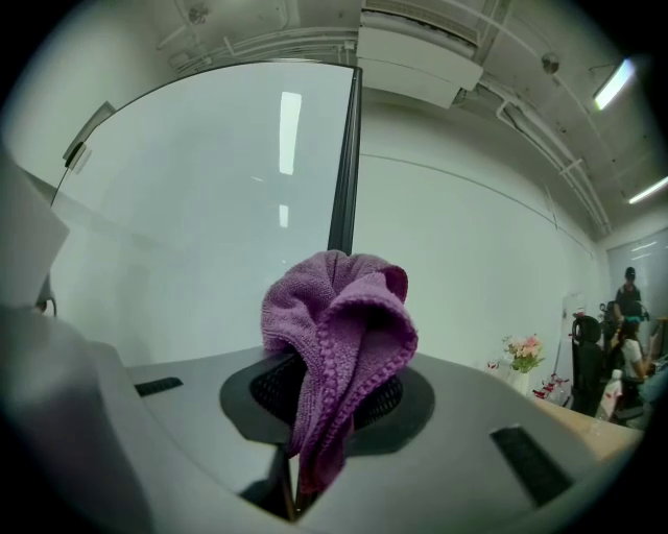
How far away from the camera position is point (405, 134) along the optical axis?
998mm

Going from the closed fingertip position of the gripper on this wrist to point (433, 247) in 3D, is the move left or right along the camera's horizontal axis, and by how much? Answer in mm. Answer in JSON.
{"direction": "right", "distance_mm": 612}

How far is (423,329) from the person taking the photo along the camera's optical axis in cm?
74.9

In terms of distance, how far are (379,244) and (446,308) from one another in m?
0.526

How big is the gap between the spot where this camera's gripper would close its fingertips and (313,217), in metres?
0.095

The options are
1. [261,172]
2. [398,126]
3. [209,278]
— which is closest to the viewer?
[209,278]

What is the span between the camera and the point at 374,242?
855mm

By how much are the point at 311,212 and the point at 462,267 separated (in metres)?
1.058

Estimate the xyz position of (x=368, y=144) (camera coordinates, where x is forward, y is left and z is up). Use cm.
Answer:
(97.8, -27.9, 85.4)

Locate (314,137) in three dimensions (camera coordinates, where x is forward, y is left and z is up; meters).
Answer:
(0.154, 0.018, 0.144)

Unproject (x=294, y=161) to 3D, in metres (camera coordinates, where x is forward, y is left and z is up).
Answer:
(0.146, 0.037, 0.105)

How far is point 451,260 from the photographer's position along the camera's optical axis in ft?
2.658

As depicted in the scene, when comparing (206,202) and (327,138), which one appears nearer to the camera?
(206,202)

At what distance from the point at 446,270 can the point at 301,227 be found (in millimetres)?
972

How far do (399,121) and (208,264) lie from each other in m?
1.680

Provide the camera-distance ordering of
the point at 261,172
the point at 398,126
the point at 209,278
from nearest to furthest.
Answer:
the point at 209,278
the point at 261,172
the point at 398,126

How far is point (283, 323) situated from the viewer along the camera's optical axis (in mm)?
80

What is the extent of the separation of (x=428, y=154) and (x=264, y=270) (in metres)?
1.405

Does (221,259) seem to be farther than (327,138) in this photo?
No

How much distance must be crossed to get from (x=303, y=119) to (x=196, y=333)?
0.889 ft

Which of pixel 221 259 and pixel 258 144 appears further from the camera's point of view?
pixel 258 144

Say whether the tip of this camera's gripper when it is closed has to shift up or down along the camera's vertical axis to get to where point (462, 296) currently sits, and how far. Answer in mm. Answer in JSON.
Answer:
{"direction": "down", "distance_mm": 154}

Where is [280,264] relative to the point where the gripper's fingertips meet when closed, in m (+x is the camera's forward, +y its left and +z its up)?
(0.025, 0.036, 0.051)

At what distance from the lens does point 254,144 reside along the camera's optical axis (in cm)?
15.0

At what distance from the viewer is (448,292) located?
774 mm

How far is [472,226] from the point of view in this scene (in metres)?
0.837

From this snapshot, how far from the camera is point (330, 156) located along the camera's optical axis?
5.80 inches
